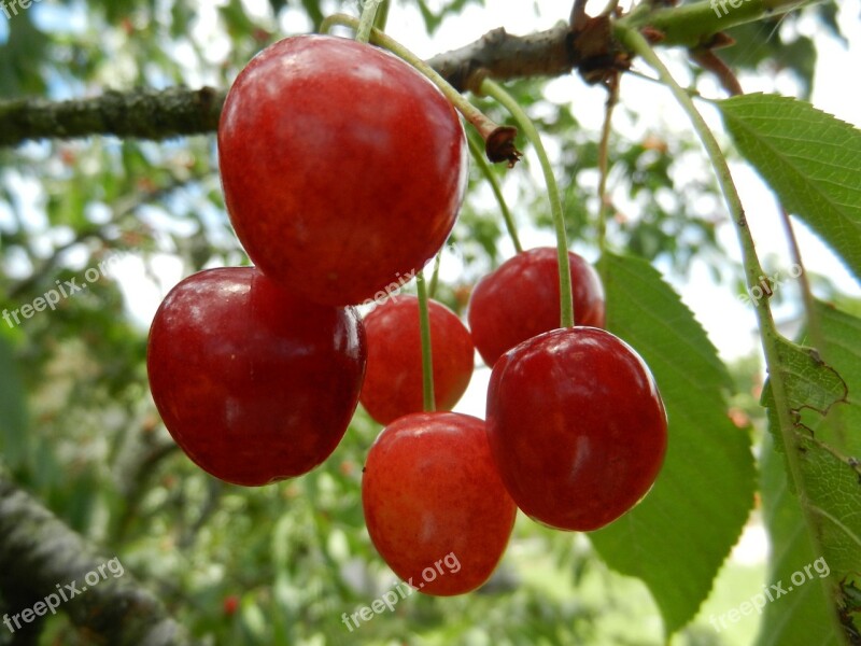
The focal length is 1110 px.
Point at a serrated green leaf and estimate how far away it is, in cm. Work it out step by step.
Position in the image: (693, 451)
Edge pixels: (648, 264), (690, 619)
Span in pixels = √((690 - 648)² + (619 - 264)²) = 357 px
Real span ≈ 5.1 cm
Distance from the camera = focal length · real span / span in pixels = 1110 · 5.1 / 357 = 15.9 cm
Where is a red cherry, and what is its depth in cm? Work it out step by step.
Position in the image: (339, 167)
Edge pixels: (292, 38), (382, 288)
Span in pixels = √((382 - 292)² + (288 - 38)²) = 266 px
Real span ≈ 2.4 cm
Distance from the camera = focal length · real span / span in pixels = 1110 · 2.4 / 266 = 10.0 cm
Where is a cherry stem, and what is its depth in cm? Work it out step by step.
Position in the image: (550, 193)
Edge pixels: (496, 83), (572, 326)
Span in pixels = √((572 - 496)² + (326 - 83)²) = 255 px
Real span ≈ 2.8 cm
Distance from the camera = focal length · real span / span in pixels = 1110 · 2.8 / 255 = 12.2 cm
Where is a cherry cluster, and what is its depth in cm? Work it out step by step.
Position in the image: (315, 359)
Edge pixels: (221, 117), (556, 527)
Span in pixels = √((556 - 221)² + (527 - 117)²) = 529 px
Real span ≈ 5.4 cm
Distance from the camera = focal length · real span / span in pixels = 1110 · 5.4 / 529 = 11.3 cm
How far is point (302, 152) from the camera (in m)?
0.099
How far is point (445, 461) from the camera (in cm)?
12.7
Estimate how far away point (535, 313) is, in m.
0.142
